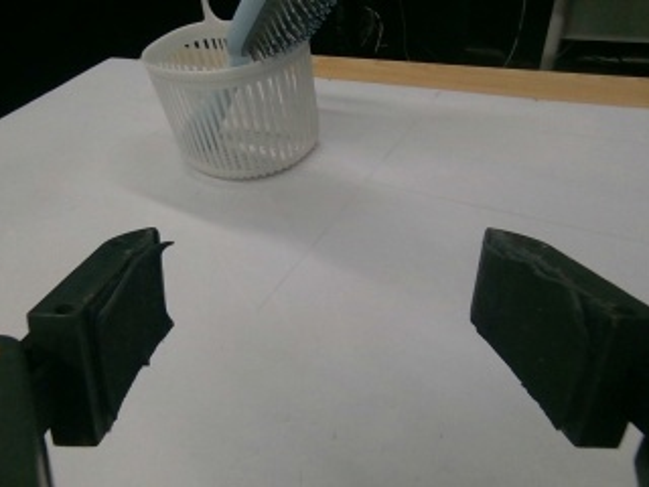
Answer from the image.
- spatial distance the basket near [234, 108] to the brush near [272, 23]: 6.1 centimeters.
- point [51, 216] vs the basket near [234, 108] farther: Point [51, 216].
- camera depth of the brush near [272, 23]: 26.7 centimeters.
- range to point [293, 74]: 30.6 centimeters.
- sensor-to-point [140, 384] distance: 22.6 centimeters.
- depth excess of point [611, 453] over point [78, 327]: 11.8 centimeters.
